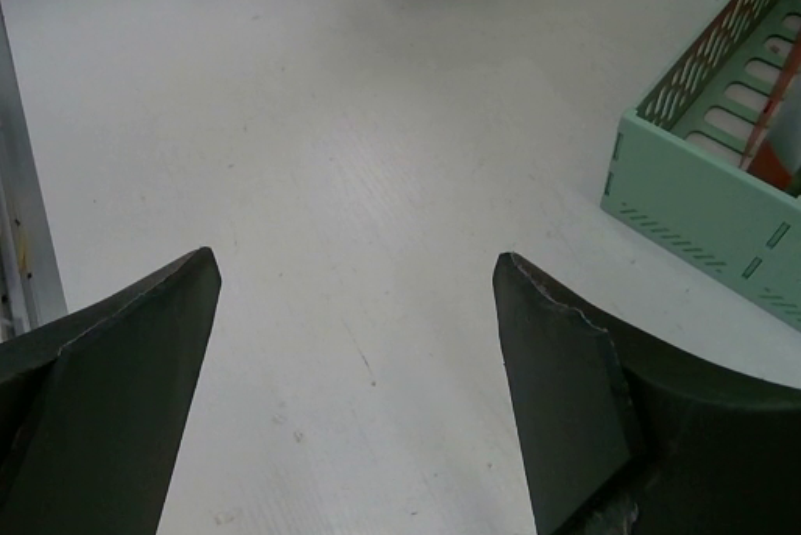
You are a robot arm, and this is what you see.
(1) How far left/right must the TCP travel to sit in line with the rack seen at (755, 206)?
Solution: Right by 16.9 cm.
(2) How much does the wrist need to advance for the fingertips to be even with the rack seen at (755, 206)?
Solution: Roughly 8.4 cm.
